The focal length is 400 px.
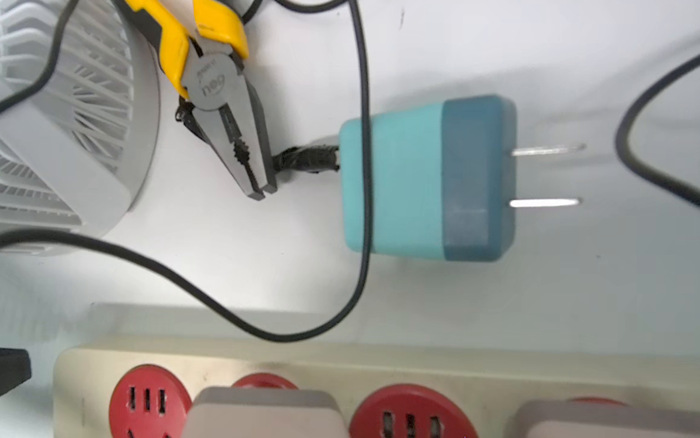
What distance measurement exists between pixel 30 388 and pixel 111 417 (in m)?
0.083

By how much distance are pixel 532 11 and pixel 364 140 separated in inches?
2.91

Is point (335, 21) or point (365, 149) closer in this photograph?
point (365, 149)

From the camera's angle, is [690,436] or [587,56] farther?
[587,56]

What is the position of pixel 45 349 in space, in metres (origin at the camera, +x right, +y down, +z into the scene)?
(-0.153, 0.061, 0.173)

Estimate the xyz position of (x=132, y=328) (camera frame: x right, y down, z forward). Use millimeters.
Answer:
(-100, 47, 167)

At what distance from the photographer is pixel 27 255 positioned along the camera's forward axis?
17.8cm

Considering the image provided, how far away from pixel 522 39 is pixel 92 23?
0.498ft

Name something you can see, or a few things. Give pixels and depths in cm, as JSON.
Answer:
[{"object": "pink plug", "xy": [256, 432], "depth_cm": 8.4}, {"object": "teal adapter", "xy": [412, 176], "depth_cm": 12.2}]

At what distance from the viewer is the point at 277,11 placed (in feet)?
0.550

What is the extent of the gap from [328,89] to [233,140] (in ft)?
0.140

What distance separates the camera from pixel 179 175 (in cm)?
16.9

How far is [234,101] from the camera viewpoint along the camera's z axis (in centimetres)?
14.6

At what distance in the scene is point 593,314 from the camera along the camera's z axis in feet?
0.479

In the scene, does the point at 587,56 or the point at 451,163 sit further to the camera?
the point at 587,56

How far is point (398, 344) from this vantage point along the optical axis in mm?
153

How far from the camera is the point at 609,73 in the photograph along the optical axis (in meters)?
0.150

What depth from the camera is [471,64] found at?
0.512 ft
